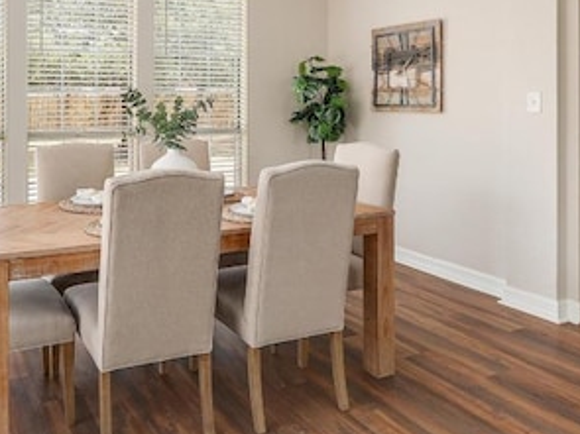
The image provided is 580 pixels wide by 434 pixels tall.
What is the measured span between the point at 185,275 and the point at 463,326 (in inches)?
83.3

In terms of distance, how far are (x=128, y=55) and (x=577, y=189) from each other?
10.2 ft

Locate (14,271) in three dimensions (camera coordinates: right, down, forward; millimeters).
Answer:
(-980, 202, 2066)

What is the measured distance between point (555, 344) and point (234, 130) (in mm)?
2732

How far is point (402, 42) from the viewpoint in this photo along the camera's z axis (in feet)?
15.9

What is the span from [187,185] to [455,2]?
3102 mm

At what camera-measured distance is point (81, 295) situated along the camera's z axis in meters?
2.45

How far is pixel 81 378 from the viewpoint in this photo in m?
2.83

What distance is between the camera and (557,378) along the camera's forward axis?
3231 mm

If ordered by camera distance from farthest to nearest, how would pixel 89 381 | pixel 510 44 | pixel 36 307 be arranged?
pixel 510 44
pixel 89 381
pixel 36 307

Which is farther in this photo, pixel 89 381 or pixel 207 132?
pixel 207 132

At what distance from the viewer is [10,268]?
2.04 metres

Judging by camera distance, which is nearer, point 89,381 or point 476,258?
point 89,381

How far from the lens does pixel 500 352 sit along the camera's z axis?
11.5 feet

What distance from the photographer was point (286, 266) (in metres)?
2.47

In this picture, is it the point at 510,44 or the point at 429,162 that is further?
the point at 429,162

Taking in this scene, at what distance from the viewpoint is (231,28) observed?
5.00m

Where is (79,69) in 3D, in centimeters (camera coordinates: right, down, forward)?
(-157, -110, 428)

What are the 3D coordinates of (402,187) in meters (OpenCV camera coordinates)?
(0.84, -0.26, 5.12)

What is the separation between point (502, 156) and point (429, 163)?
0.65m

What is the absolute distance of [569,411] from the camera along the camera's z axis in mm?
2896

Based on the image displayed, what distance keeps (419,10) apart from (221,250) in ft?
10.0

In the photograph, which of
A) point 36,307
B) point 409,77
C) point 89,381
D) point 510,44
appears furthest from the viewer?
point 409,77
